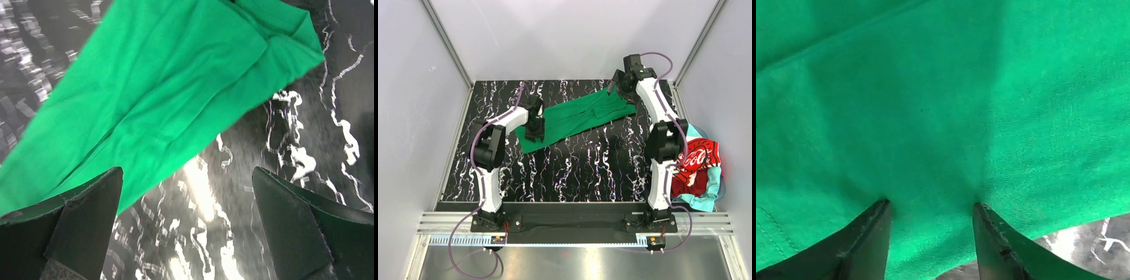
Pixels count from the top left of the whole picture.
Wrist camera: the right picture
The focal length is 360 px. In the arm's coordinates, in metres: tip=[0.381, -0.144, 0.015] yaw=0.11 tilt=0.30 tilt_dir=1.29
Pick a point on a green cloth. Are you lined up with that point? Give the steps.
Green cloth: pixel (935, 81)
Spot straight below the gripper: (931, 212)
Offset right in the image: about 0.001 m
Offset up in the image: about 0.056 m
Image right, in the arm's axes = (cos(yaw), sin(yaw)) = (cos(0.11), sin(0.11)) = (0.994, 0.110)
Image up, in the arm's axes = (-sin(yaw), cos(yaw)) = (-0.110, 0.994)
Move = offset right * image right + offset up * image up = 0.001 * (0.994, 0.110) + 0.056 * (-0.110, 0.994) = (-0.005, 0.056) m
Target = tip + move = (0.381, -0.144) + (-0.005, 0.056) = (0.376, -0.088) m
Length of the move = sqrt((-0.005)^2 + 0.056^2) = 0.056 m
Lined up (within 0.02 m)? 0.056 >= 0.02, so no
